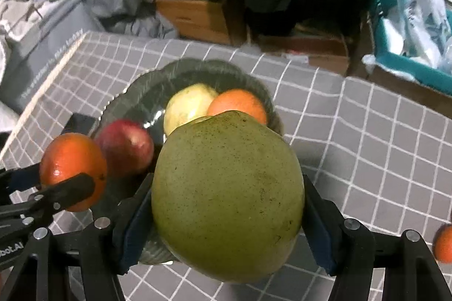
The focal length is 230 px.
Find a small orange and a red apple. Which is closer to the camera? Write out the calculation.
Small orange: pixel (239, 100), depth ≈ 20.9 cm
Red apple: pixel (126, 145), depth ≈ 23.7 cm
Compare the depths: 20.9 < 23.7
Answer: small orange
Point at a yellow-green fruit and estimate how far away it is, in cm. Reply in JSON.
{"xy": [229, 188], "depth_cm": 8.1}
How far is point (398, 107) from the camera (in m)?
0.227
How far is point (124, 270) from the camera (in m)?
0.061
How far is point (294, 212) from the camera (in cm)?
8.6
